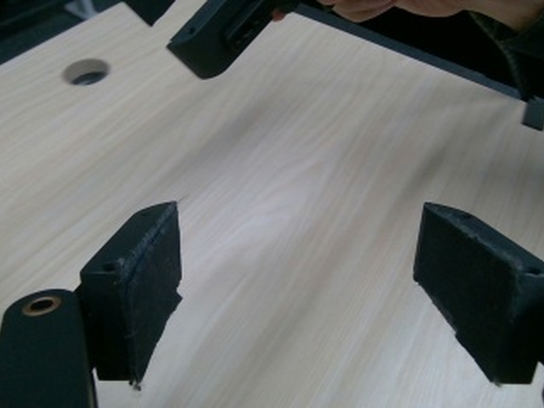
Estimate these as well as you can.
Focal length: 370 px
(1) Is the surface at <364, 123> set back farther from the camera than the surface at <87, 310>?
A. No B. Yes
Solution: B
(2) Let me check the distance from the surface at <534, 303> to the surface at <87, 310>. Roughly is fine.
Solution: 3 inches.
(3) Depth reading at the surface at <281, 113>?
A. 9 inches B. 15 inches
Solution: B
(4) what is distance of the surface at <75, 53> to the camera
A. 8 inches B. 17 inches
Solution: B
(5) Estimate the real-world distance between the surface at <364, 123> and the surface at <75, 53>.
A. 13 inches B. 8 inches
Solution: A
(6) What's the distance from my viewpoint to the surface at <417, 165>?
A. 14 inches B. 22 inches C. 55 inches D. 35 inches
Solution: A
(7) What is the direct line distance between the surface at <521, 374> and the surface at <417, 165>?
A. 12 inches B. 6 inches
Solution: A
